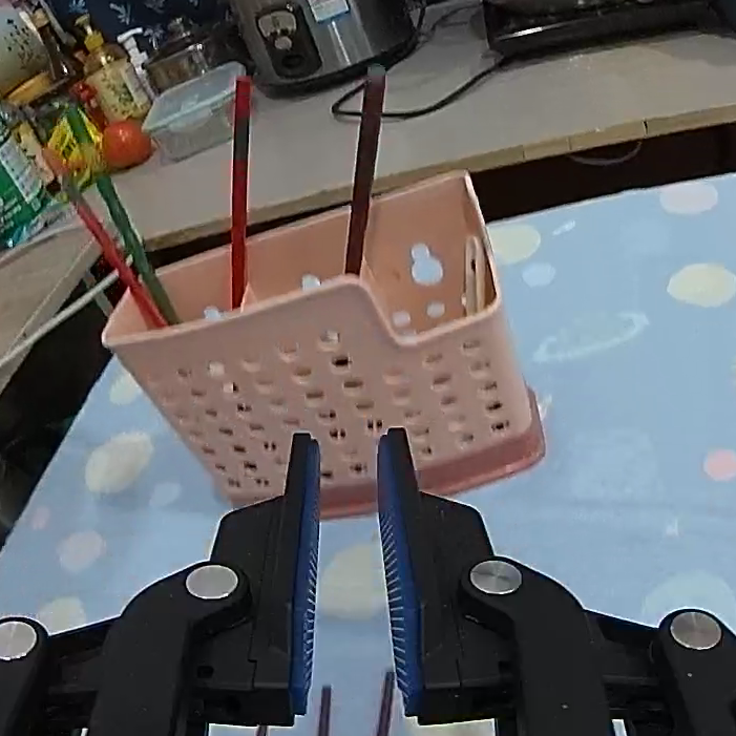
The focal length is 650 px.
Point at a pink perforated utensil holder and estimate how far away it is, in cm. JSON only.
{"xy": [340, 358], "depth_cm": 29.1}
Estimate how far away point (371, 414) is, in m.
0.305
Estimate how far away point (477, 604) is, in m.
0.073
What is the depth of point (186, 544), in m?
0.370
